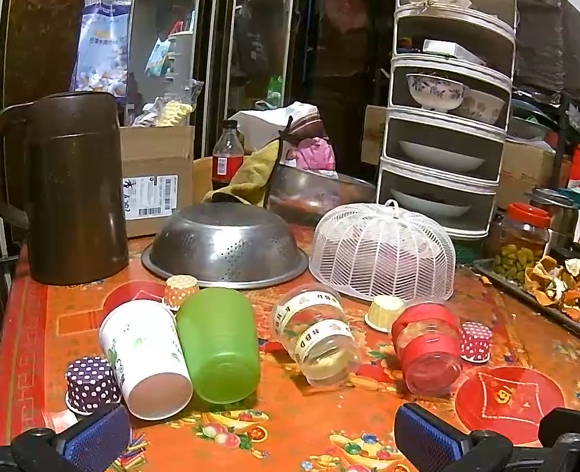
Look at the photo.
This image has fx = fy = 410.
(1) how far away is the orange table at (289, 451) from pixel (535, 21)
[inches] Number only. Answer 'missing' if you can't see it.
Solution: 48.3
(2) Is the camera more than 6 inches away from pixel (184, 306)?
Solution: Yep
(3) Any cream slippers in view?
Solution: Nope
